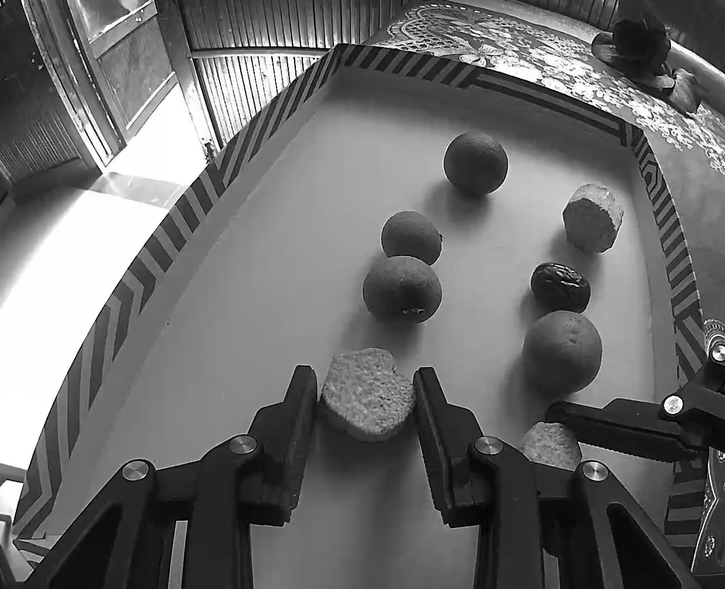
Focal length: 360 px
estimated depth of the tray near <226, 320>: 0.143 metres
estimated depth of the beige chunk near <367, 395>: 0.110 metres
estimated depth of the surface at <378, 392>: 0.111 metres
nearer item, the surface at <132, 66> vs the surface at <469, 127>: the surface at <469, 127>
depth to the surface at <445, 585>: 0.092 metres
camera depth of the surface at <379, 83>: 0.225 metres
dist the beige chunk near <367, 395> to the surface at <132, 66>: 2.175 metres
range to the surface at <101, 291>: 1.056 metres
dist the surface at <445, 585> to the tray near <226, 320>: 0.133 metres
